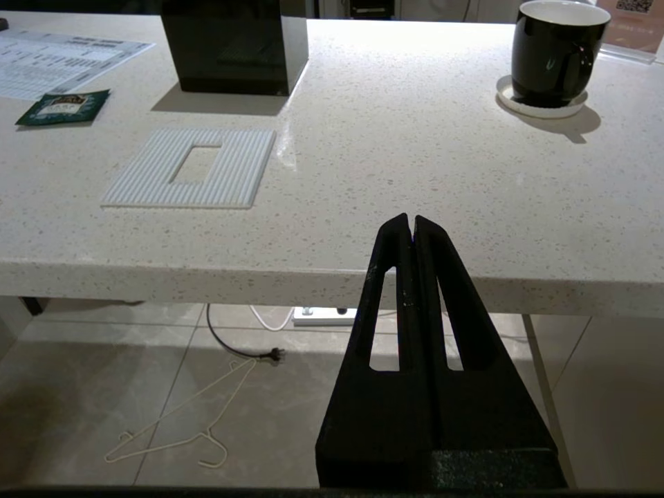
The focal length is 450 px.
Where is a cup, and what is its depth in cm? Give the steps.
Pixel: (561, 25)
Edge pixels: (513, 44), (594, 62)
Size in the image = sqrt((594 - 513)**2 + (62 - 44)**2) = 83 px
Physical size ~ 8.5 cm
Depth = focal length * physical size / size in the image = 450 * 8.5 / 83 = 46.1 cm
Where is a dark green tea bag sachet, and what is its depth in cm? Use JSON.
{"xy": [72, 108], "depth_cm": 49.6}
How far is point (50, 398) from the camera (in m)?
1.19
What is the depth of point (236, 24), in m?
0.49
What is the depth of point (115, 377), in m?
1.23
